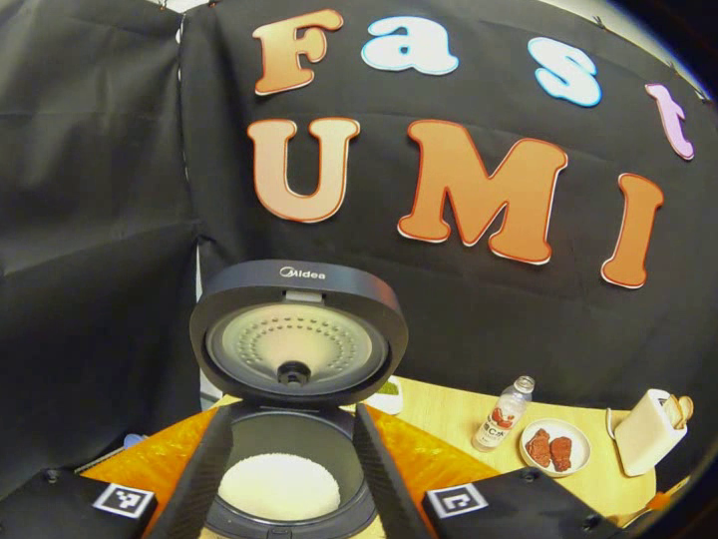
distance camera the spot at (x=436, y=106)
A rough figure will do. 0.62 meters
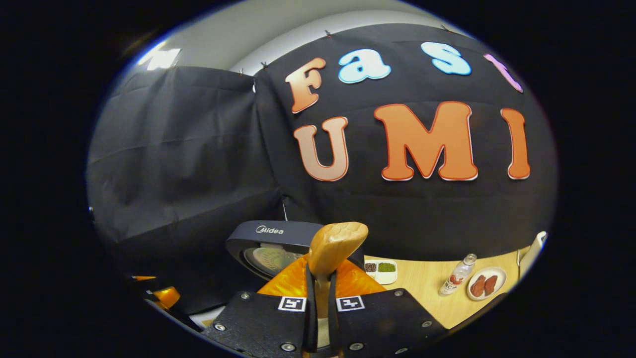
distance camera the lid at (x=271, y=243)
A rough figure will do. 0.16 meters
